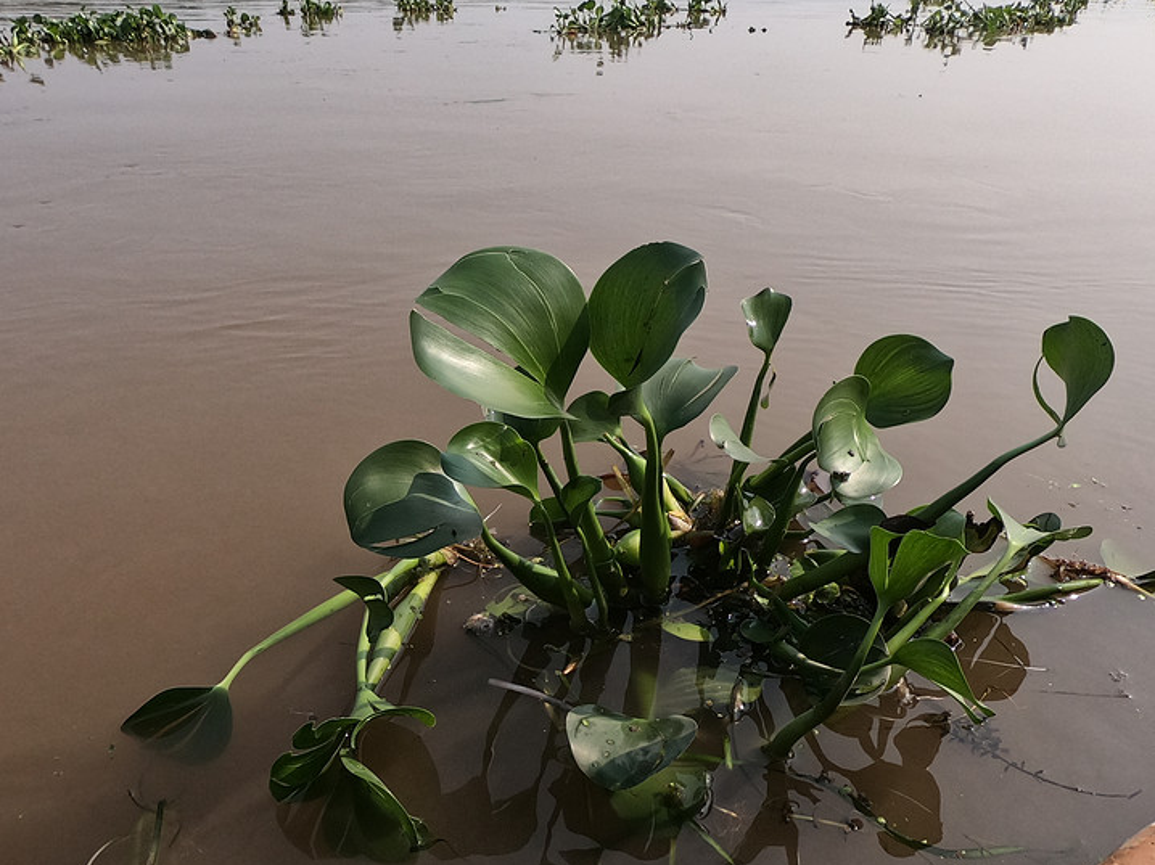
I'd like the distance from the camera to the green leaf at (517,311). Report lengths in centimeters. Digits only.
67.6
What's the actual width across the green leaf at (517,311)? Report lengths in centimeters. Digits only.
10.4
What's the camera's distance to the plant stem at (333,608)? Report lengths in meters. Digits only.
0.796
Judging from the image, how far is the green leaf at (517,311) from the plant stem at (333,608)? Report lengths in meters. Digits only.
0.270
